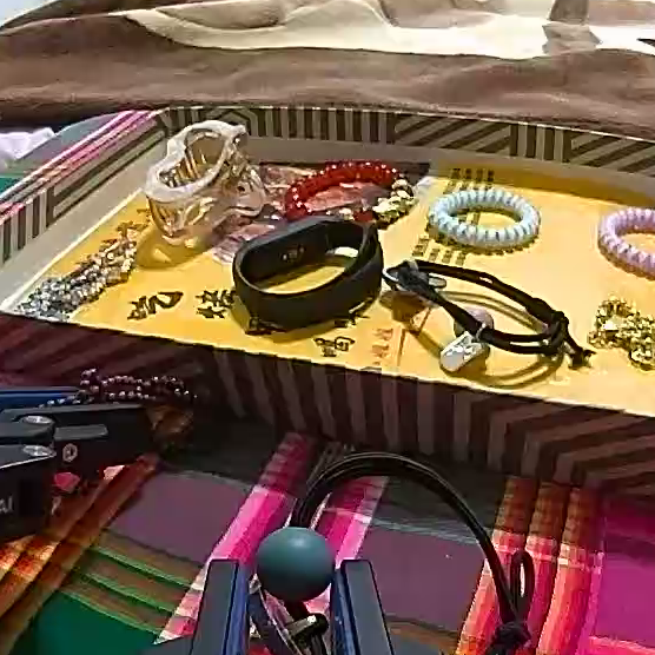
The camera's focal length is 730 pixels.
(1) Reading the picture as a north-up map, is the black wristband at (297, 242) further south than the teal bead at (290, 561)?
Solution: no
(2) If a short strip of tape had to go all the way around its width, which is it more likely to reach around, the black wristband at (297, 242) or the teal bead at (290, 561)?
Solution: the teal bead
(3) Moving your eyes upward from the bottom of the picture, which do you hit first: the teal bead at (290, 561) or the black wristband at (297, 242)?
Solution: the teal bead
